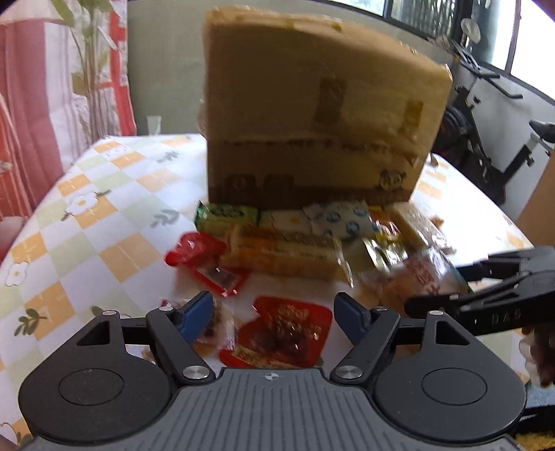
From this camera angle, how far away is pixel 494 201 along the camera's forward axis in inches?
42.35

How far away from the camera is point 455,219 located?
0.364 metres

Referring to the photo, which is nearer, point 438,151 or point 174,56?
point 174,56

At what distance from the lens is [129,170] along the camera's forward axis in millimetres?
362

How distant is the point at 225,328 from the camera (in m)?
0.197

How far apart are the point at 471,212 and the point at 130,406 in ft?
1.810

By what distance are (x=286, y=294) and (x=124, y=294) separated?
150mm

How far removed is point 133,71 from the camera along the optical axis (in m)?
1.024

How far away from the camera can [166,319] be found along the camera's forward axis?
0.282 ft

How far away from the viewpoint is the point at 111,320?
0.262 ft

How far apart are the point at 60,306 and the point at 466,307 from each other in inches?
13.02

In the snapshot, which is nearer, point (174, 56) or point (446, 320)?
point (446, 320)

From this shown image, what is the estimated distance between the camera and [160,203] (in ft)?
1.009

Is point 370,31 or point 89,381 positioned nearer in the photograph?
point 89,381

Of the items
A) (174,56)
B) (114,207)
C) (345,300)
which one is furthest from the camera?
(174,56)

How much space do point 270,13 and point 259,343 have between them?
28.3cm

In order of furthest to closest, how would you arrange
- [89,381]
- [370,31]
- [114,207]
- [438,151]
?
[438,151], [114,207], [370,31], [89,381]

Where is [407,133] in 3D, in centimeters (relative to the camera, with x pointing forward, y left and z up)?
(26.7, -16.3, 12.4)

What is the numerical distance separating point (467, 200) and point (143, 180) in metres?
0.606

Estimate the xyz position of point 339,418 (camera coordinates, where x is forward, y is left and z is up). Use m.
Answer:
(0.043, -0.014, -0.039)

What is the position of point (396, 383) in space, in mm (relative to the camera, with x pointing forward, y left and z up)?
(52, -31, -37)

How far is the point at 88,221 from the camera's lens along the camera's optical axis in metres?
0.268

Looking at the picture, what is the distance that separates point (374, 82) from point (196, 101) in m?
1.291
